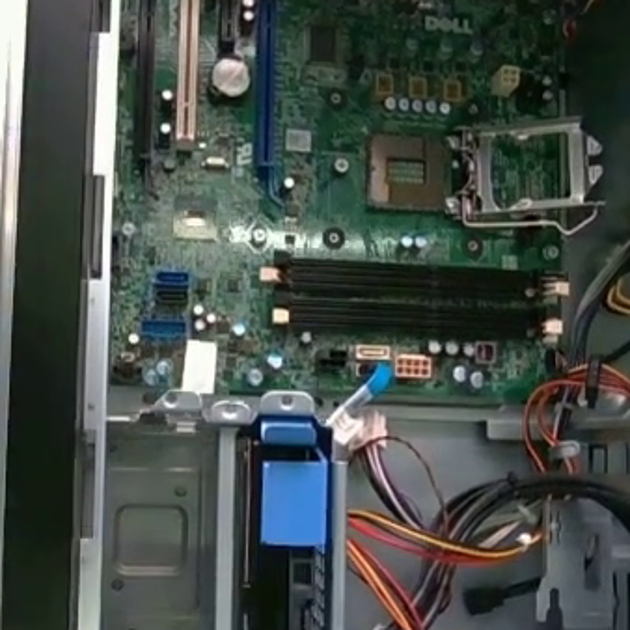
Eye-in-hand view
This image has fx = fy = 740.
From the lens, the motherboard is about 384 millimetres away.
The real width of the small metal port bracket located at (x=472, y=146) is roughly 62 millimetres.
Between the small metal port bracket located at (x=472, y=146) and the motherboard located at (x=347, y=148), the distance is 66 millimetres.
